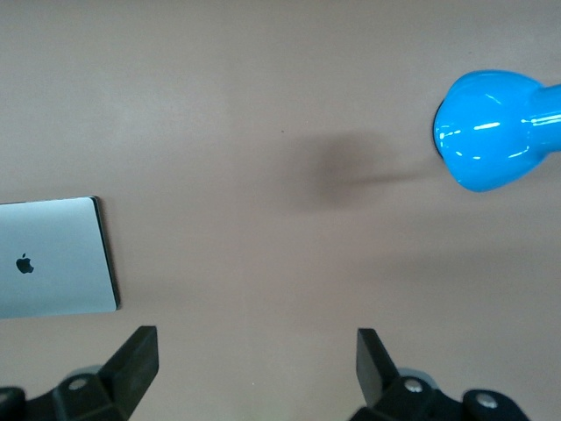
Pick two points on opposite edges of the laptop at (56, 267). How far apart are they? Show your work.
Real span ~ 21.1 cm
Endpoints: (52, 200), (60, 314)
Apparent span = sqrt((60 - 52)**2 + (314 - 200)**2) = 114 px
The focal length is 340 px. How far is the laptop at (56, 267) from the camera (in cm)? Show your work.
Depth = focal length * real span / apparent span = 340 * 21.1 / 114 = 62.9 cm
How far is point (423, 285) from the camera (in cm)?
58.5
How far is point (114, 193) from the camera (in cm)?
57.8
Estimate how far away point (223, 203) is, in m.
0.574
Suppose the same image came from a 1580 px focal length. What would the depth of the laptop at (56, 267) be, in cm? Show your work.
Depth = focal length * real span / apparent span = 1580 * 21.1 / 114 = 292.4 cm
